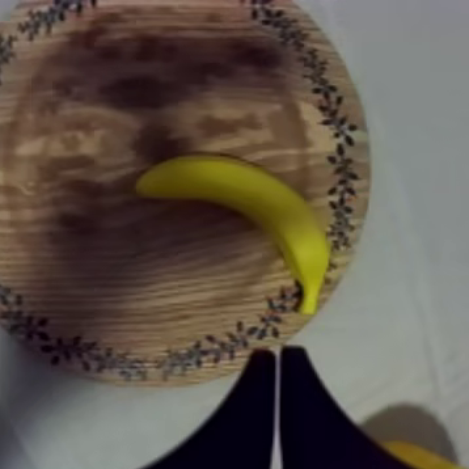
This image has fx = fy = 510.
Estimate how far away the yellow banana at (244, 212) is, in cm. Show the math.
Actual size ≈ 12.5 cm
Endpoints: (172, 160), (325, 272)
Size in the image = √((325 - 172)² + (272 - 160)²) = 190 px
Distance from the camera = focal length × actual size / size in the image = 510 × 12.5 / 190 = 33.6 cm
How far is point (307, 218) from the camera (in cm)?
32.9
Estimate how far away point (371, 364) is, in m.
0.40
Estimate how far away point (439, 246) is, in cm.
41.1
